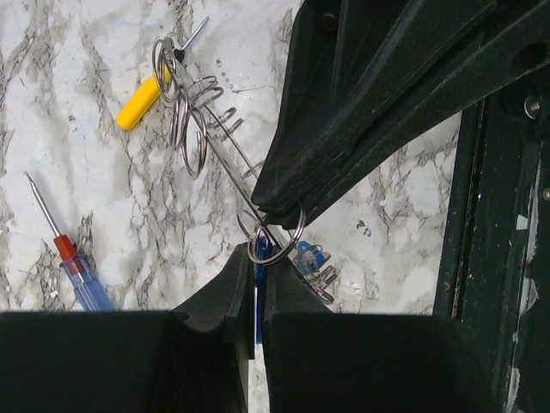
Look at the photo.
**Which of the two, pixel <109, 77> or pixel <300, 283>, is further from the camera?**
Pixel <109, 77>.

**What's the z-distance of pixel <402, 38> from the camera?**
Around 0.081 metres.

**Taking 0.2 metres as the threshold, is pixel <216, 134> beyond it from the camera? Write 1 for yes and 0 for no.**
1

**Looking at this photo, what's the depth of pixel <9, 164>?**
Around 0.351 metres.

